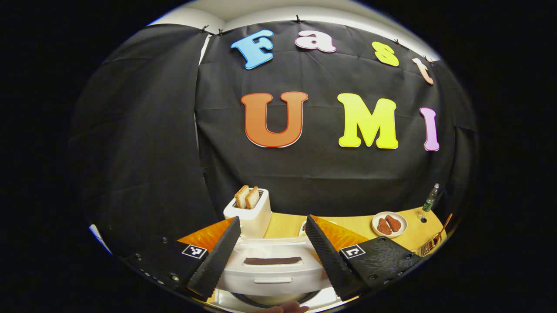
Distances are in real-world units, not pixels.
The estimated distance from the spot at pixel 363,192 to the spot at pixel 263,219 is 0.498 meters.
The distance of the spot at pixel 223,256 from the spot at pixel 268,173 is about 0.571 meters.
Relative to the camera, the spot at pixel 268,173 sits at a depth of 0.649 meters.
The spot at pixel 223,256 has a depth from the camera of 0.078 meters.
The spot at pixel 238,61 and the spot at pixel 194,247 sit about 0.872 meters from each other.
The distance between the camera and the spot at pixel 238,61 comes out to 0.572 meters.
